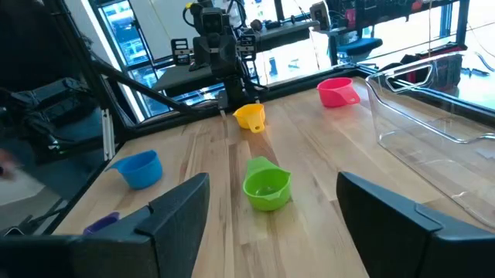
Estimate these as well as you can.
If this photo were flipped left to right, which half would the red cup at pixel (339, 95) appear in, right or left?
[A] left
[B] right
[A] left
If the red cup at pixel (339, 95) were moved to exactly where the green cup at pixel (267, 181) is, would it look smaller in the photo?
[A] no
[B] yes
[A] no
